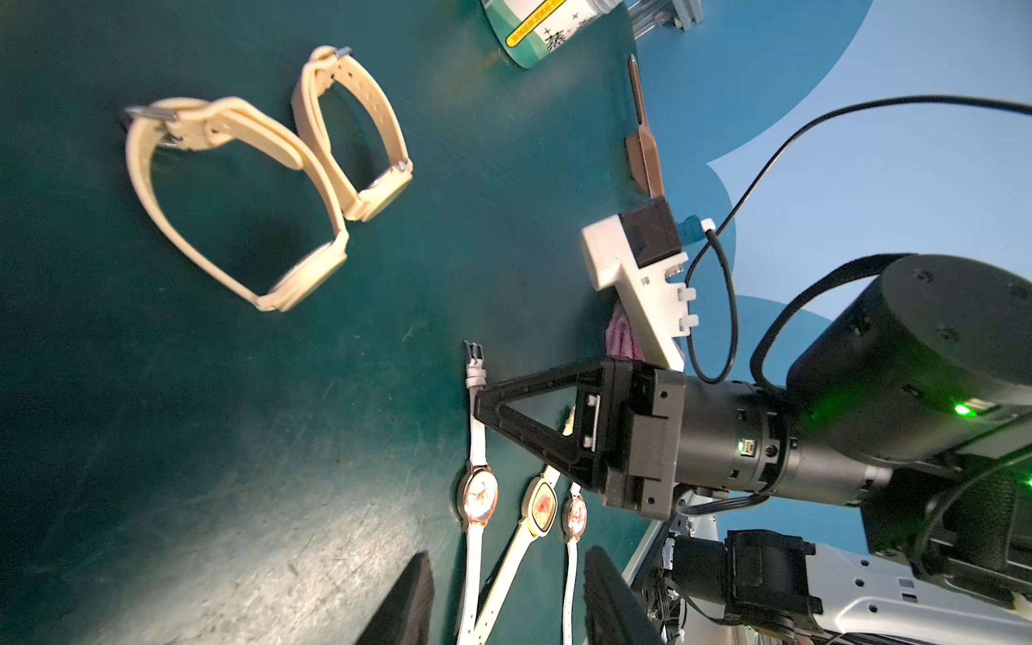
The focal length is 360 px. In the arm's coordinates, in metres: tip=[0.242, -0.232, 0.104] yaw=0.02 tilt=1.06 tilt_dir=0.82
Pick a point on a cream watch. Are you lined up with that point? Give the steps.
Cream watch: pixel (478, 489)
Going straight down, the gripper lands at: (335, 509)
Error right in the image ≈ 0.082 m
Error up in the image ≈ -0.002 m
Image right, in the arm's axes = (cos(yaw), sin(yaw)) = (cos(0.02), sin(0.02)) = (1.000, 0.020)
Image up, in the arm's axes = (-sin(yaw), cos(yaw)) = (-0.020, 1.000)
Move = error right × image right + error up × image up = 0.082 × (1.000, 0.020) + (-0.002) × (-0.020, 1.000) = (0.082, 0.000) m
Target = tip + move = (0.242, -0.232) + (0.082, 0.000) = (0.324, -0.232) m
Distance to move = √(0.082² + 0.000²) = 0.082 m
Lined up (within 0.02 m)? 0.082 ≥ 0.02, so no
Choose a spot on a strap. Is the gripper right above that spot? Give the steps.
Strap: pixel (331, 65)
Going straight down, the gripper lands at: (335, 509)
Error right in the image ≈ -0.028 m
Error up in the image ≈ 0.175 m
Image right, in the arm's axes = (cos(yaw), sin(yaw)) = (cos(0.02), sin(0.02)) = (1.000, 0.020)
Image up, in the arm's axes = (-sin(yaw), cos(yaw)) = (-0.020, 1.000)
Move = error right × image right + error up × image up = -0.028 × (1.000, 0.020) + 0.175 × (-0.020, 1.000) = (-0.032, 0.174) m
Target = tip + move = (0.242, -0.232) + (-0.032, 0.174) = (0.210, -0.058) m
Distance to move = √((-0.032)² + 0.174²) = 0.177 m
Lined up (within 0.02 m)? 0.177 ≥ 0.02, so no
